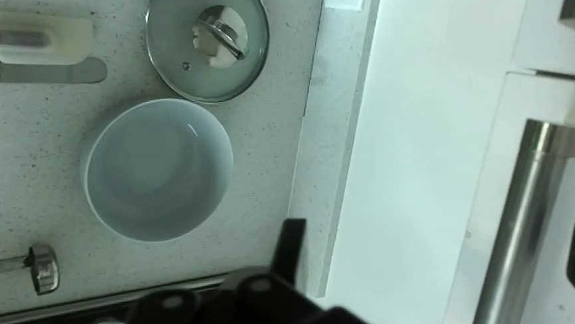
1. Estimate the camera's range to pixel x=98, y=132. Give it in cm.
56.1 centimeters
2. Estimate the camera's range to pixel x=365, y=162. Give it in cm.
70.9 centimeters
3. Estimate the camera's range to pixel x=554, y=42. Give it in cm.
18.7 centimeters
